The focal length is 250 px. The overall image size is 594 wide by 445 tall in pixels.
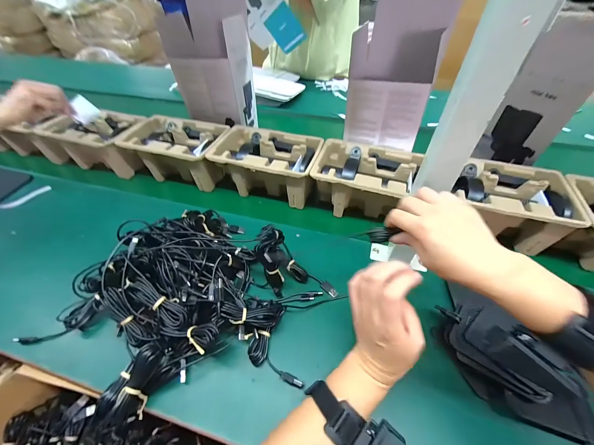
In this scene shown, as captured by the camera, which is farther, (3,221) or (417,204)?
(3,221)

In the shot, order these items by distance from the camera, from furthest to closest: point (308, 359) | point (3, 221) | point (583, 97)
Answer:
point (3, 221), point (583, 97), point (308, 359)

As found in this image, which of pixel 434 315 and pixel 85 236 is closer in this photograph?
pixel 434 315

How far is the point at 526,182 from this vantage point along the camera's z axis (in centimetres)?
47.3

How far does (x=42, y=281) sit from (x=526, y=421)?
85.9cm

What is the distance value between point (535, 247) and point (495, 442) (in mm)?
335

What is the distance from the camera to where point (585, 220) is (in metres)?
0.409

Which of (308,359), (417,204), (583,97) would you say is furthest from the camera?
(583,97)

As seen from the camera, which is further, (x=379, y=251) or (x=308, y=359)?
(x=379, y=251)

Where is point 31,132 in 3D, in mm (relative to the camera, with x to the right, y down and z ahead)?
(-645, -220, 618)

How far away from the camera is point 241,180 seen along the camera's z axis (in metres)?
0.568

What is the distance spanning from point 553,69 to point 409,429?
640 mm

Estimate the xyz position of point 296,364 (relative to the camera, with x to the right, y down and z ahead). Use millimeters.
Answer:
(-1, 199, 355)

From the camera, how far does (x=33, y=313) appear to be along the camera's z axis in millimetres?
508

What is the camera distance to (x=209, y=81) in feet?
2.072

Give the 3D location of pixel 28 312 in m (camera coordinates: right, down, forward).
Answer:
(-0.532, 0.179, 0.503)

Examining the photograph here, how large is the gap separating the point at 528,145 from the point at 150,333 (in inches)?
30.37

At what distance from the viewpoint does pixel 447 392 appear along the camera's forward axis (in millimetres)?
355

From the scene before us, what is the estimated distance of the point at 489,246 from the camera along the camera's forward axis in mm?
256

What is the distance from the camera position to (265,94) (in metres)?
0.880

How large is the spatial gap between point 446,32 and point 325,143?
0.269m

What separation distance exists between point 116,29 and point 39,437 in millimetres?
2715

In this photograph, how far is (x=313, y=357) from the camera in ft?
1.191
